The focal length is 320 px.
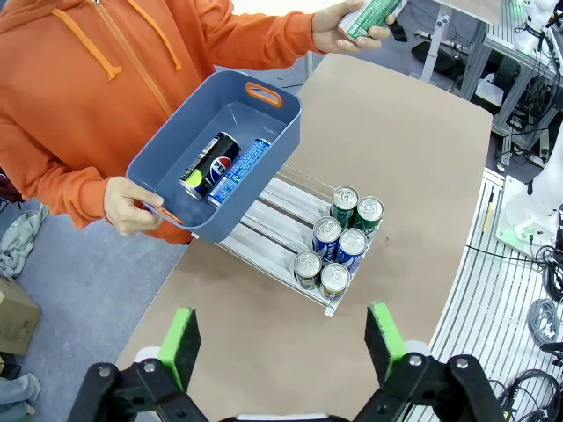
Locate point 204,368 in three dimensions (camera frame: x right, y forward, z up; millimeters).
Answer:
(-170, 614, -337)

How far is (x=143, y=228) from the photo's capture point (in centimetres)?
47.3

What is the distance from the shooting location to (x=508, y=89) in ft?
5.62

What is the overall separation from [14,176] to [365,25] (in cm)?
68.0

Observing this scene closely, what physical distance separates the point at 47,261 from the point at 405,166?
2221mm

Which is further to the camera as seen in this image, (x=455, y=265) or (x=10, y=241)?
(x=10, y=241)

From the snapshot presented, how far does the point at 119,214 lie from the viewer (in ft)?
1.44

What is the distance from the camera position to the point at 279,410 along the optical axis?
1.860 feet

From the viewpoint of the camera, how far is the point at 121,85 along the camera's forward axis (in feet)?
1.59

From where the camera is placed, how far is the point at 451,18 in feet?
8.21

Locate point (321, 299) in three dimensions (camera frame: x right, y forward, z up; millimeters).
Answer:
(81, 650, -183)

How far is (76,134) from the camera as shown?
46.4 cm

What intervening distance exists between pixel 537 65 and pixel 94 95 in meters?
1.93

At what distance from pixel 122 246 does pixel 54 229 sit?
67.6 cm

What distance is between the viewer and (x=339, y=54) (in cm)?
99.0

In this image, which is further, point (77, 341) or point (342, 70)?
point (77, 341)

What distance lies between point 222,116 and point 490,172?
872 mm

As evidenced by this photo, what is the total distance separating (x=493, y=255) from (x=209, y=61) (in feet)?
3.05

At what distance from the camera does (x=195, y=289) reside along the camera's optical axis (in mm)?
692

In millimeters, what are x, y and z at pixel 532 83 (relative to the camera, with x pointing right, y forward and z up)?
(1882, 1703, 975)

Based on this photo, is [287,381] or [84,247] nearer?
[287,381]

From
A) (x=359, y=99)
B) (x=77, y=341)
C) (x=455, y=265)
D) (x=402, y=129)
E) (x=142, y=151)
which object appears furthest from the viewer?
(x=77, y=341)

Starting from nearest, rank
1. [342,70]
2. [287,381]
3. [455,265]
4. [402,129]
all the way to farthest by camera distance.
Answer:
[287,381] < [455,265] < [402,129] < [342,70]
